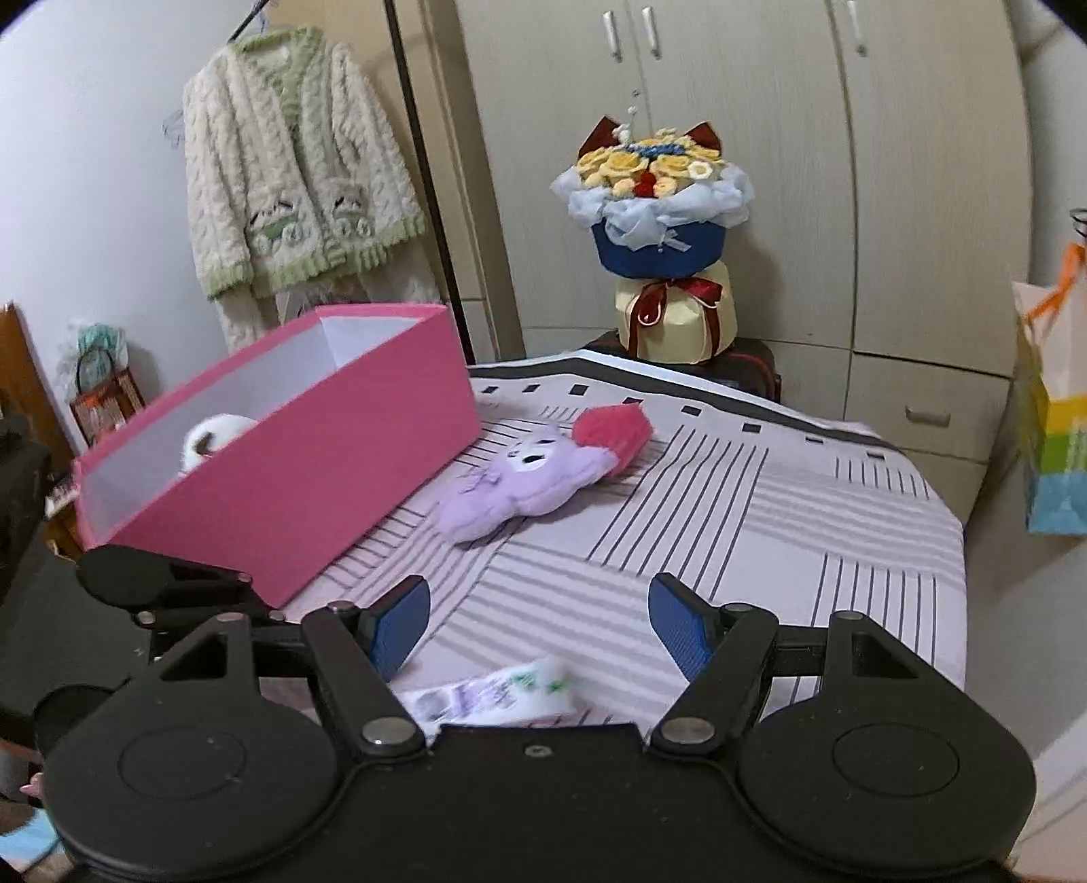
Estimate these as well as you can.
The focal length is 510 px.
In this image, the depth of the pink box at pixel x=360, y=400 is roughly 30.5 centimeters.
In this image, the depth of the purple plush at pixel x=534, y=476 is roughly 29.6 centimeters.
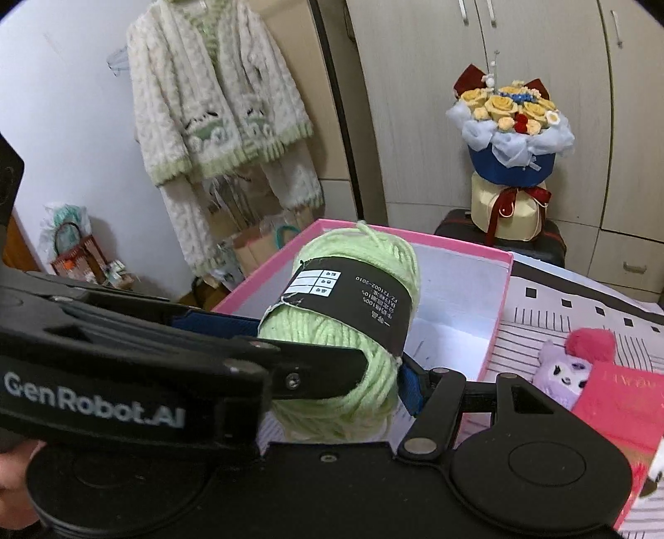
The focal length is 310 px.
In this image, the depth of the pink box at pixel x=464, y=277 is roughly 26.1 centimeters.
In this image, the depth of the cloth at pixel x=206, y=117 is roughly 72.6 centimeters.
